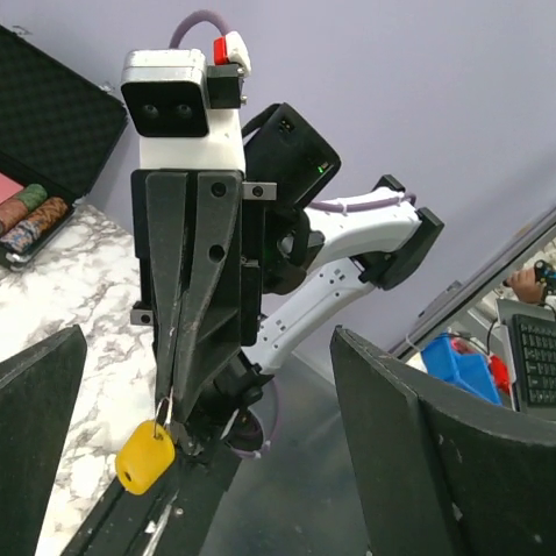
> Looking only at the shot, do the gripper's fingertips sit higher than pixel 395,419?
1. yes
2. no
1.
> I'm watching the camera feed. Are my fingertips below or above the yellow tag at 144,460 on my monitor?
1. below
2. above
2.
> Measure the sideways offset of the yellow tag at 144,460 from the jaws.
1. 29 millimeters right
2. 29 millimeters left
2.
